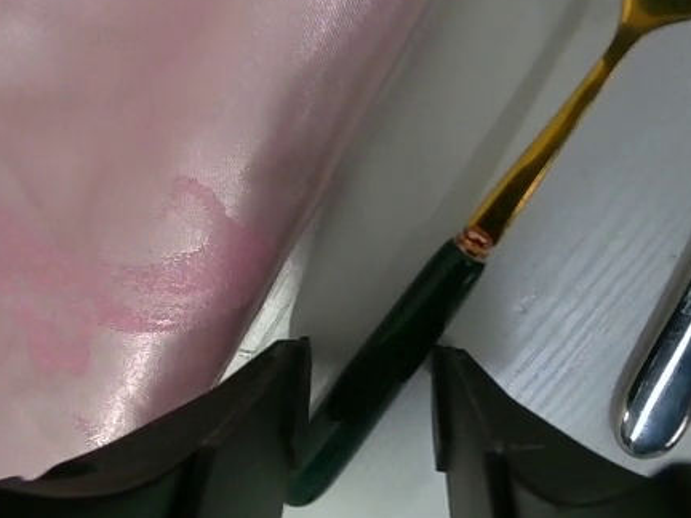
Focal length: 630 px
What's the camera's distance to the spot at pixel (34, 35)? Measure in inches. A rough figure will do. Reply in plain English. The distance from the camera to the spot at pixel (34, 35) is 5 in.
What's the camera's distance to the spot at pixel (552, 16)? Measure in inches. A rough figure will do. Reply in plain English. The distance from the camera to the spot at pixel (552, 16) is 5 in.
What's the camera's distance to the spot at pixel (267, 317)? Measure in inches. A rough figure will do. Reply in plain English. The distance from the camera to the spot at pixel (267, 317) is 6 in.
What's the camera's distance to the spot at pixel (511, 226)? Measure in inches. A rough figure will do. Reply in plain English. The distance from the camera to the spot at pixel (511, 226) is 5 in.
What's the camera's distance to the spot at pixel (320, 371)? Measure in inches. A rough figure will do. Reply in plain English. The distance from the camera to the spot at pixel (320, 371) is 6 in.
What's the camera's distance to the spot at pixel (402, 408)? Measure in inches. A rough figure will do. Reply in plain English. The distance from the camera to the spot at pixel (402, 408) is 6 in.
